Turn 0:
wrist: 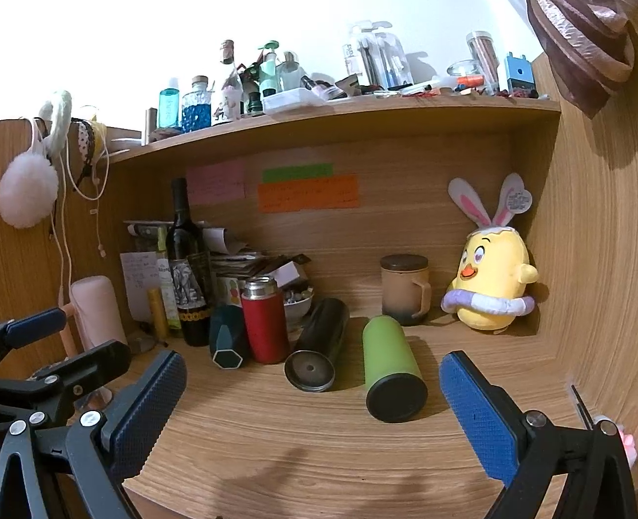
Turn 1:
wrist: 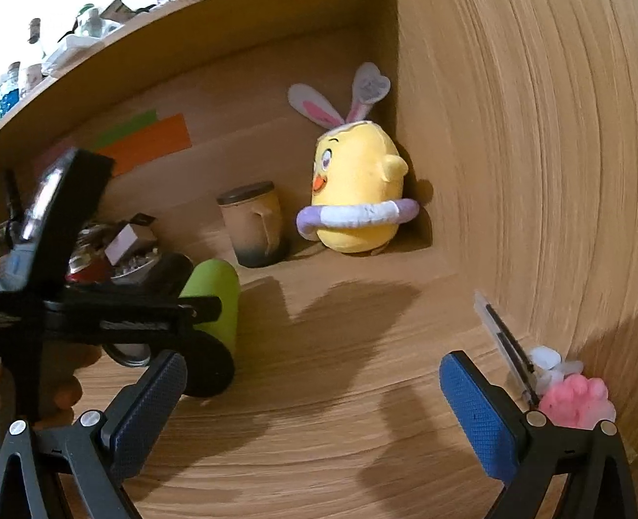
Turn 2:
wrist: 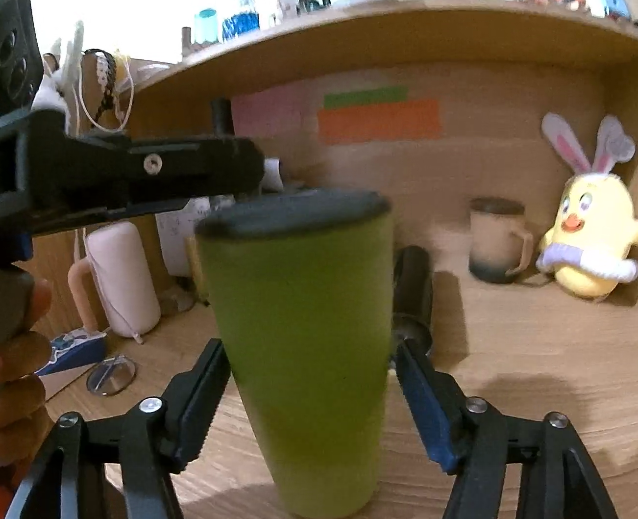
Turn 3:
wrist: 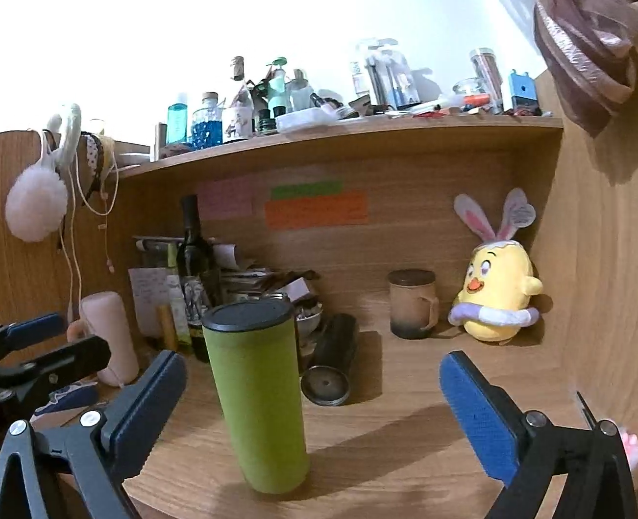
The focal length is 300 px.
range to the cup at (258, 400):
18.6 centimeters
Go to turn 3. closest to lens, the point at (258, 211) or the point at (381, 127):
the point at (381, 127)
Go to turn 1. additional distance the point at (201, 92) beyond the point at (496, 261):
18.8 centimeters
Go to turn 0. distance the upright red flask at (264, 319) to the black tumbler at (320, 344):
9.3 centimeters
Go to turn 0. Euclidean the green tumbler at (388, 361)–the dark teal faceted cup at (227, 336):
23.8 centimeters
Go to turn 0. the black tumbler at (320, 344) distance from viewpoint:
37.5 centimeters
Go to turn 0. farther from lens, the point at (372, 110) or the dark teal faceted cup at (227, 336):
the dark teal faceted cup at (227, 336)
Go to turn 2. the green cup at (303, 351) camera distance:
8.1 centimeters
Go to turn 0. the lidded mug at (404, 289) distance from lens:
50.5 centimeters
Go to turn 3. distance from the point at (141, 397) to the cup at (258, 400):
12.3 centimeters
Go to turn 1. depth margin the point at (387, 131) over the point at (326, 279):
6.6 centimeters
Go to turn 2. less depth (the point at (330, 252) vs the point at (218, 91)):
the point at (330, 252)
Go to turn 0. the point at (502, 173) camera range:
50.3 centimeters
